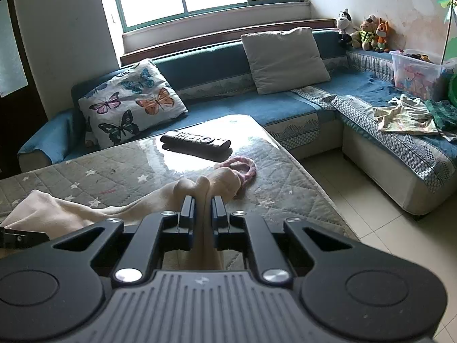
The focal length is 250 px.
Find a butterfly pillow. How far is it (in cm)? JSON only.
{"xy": [131, 103], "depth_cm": 152.5}
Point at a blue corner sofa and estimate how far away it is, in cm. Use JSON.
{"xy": [269, 107], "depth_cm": 147.3}
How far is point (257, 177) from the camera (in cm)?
37.5
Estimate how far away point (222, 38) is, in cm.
211.4
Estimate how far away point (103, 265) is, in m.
0.066
